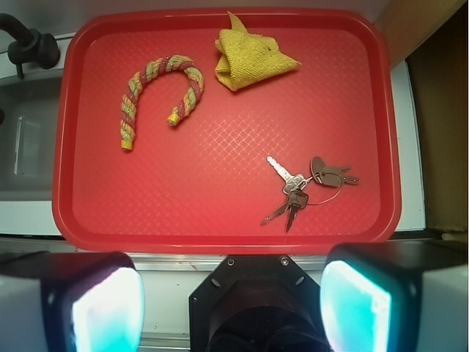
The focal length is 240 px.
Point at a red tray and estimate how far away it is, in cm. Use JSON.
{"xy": [220, 235], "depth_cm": 28.3}
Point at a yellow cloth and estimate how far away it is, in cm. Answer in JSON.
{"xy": [249, 56], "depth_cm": 27.7}
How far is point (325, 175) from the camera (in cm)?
28.2
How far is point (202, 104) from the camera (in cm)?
29.8
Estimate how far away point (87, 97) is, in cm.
30.4
